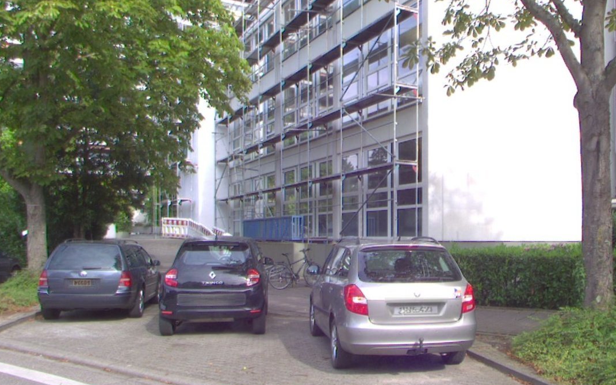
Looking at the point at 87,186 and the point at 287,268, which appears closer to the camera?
the point at 287,268

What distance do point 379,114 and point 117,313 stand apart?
403 inches

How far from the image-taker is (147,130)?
1763 centimetres

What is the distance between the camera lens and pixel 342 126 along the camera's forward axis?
66.1 ft

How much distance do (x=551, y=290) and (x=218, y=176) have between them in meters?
22.6

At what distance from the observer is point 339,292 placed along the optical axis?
6.46 m

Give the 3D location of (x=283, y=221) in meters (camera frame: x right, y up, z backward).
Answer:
(-0.83, -1.03, -20.48)

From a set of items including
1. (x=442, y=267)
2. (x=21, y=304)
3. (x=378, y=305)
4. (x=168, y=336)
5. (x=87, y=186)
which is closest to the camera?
(x=378, y=305)

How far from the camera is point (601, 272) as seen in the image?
20.8 ft

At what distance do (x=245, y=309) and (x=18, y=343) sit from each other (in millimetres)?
3179

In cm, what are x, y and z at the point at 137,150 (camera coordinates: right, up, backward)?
(-612, 144, -2163)

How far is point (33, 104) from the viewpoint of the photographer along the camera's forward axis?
1480cm

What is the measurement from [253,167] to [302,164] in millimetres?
5787

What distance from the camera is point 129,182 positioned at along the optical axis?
2100 centimetres

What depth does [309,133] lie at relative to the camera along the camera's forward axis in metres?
23.3

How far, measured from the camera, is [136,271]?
36.0 feet

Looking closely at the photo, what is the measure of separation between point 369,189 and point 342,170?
201cm

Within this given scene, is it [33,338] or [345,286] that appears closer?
[345,286]

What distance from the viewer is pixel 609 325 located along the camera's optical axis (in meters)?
6.10

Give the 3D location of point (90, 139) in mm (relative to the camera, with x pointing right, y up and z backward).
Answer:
(-6911, 1603, -19318)

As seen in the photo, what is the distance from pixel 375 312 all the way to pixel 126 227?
42416 millimetres

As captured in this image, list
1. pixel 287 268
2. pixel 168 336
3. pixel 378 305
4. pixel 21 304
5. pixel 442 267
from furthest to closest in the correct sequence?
1. pixel 287 268
2. pixel 21 304
3. pixel 168 336
4. pixel 442 267
5. pixel 378 305

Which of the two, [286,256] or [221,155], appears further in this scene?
[221,155]
